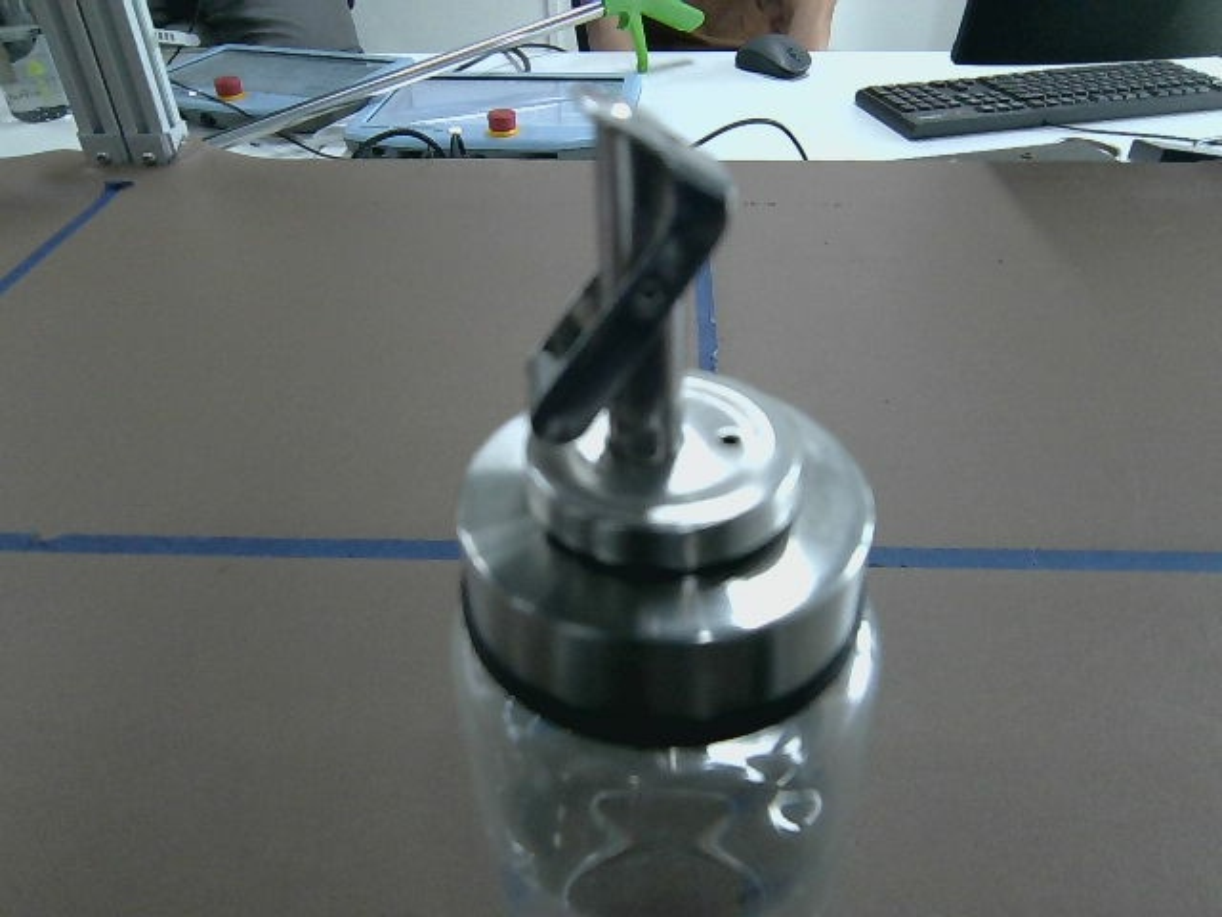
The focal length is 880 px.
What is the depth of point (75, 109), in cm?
60.4
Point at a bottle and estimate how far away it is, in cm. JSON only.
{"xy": [669, 631], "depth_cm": 9.1}
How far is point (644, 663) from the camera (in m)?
0.09
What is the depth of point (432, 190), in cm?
60.4
